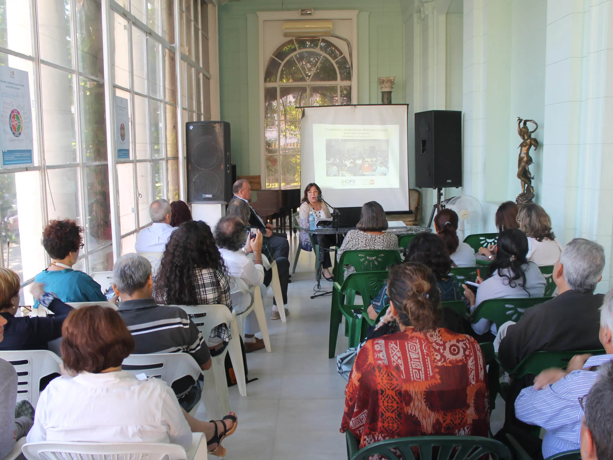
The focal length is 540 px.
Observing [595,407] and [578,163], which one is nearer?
[595,407]

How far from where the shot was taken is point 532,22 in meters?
5.82

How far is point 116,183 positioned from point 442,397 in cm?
364

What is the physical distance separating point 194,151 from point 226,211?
229 centimetres

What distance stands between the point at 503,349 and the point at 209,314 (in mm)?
1370

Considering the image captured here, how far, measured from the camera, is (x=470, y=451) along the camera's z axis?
5.13 ft

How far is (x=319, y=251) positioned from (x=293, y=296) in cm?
62

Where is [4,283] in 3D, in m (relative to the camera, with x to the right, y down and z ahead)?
(-1.15, 0.20, 2.04)

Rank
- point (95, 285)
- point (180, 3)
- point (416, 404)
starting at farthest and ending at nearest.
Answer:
point (180, 3) > point (95, 285) > point (416, 404)

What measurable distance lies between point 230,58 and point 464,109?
520 centimetres

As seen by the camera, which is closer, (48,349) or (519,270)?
(48,349)

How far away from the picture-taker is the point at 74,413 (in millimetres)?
1467

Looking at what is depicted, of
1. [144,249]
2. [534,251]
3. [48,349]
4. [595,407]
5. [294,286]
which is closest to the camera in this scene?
[595,407]

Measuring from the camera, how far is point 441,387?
163 cm

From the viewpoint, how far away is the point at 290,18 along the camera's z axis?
10.2 meters

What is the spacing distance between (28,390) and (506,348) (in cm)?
185

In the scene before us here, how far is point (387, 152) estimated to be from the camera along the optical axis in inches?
343

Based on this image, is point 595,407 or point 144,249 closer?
point 595,407

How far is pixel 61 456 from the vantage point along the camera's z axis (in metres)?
1.41

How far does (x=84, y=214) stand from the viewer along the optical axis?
4.12 metres

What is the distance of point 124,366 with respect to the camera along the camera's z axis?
6.93ft

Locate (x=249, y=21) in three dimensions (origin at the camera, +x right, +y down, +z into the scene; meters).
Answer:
(-1.08, -3.97, 10.31)

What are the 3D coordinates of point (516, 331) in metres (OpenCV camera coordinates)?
(0.81, 0.40, 2.13)
